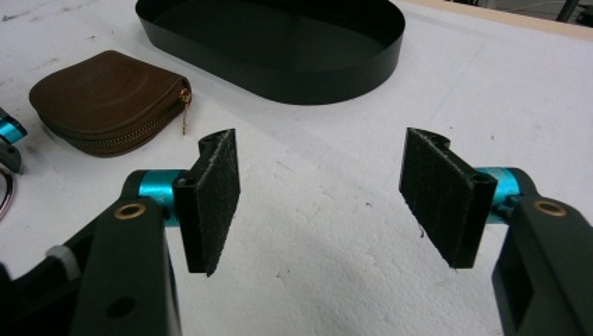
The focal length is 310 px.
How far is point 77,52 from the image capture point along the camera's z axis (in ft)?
1.070

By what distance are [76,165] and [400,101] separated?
23.9 cm

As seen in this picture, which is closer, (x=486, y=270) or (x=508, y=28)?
(x=486, y=270)

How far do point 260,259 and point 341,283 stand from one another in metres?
0.042

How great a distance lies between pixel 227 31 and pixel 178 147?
175 millimetres

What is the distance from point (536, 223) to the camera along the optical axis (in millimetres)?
64

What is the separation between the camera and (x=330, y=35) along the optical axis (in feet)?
0.995

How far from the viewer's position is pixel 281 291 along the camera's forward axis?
14.5 centimetres

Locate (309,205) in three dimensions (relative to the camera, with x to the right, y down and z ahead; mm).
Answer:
(8, 22, 175)

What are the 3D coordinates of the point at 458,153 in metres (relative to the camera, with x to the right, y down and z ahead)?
(0.102, -0.009, 0.191)

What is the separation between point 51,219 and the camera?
0.184m

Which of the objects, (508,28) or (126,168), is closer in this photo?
(126,168)

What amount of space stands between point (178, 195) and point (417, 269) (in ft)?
0.396

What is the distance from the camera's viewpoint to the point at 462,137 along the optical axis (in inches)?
7.84

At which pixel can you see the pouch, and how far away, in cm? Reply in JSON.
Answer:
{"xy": [105, 98], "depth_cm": 21.7}

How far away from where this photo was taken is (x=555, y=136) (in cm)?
19.3

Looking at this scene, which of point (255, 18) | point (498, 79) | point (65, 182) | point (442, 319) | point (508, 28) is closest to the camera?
point (442, 319)

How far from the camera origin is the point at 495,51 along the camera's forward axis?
0.263 metres
